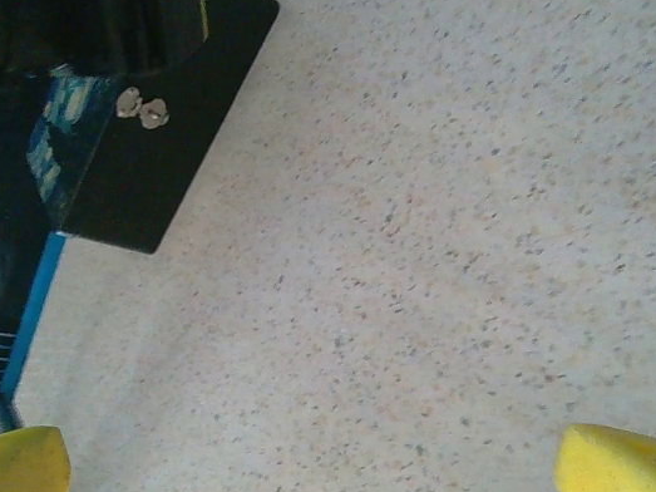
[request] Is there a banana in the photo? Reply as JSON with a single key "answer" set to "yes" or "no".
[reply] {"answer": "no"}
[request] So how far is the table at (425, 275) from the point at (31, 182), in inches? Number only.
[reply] 23.7
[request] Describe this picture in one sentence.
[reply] A pale speckled surface fills most of the view, with a dark object with blue parts at the upper left and two yellow gripper tips at the bottom corners.
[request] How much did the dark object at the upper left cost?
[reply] Can't tell from the photo.
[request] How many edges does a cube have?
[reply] A cube has 12 edges.
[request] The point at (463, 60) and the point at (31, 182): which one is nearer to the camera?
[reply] point at (463, 60)
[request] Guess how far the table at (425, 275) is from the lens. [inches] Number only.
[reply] 9.6
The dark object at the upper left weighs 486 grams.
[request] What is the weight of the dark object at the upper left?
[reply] 486 grams
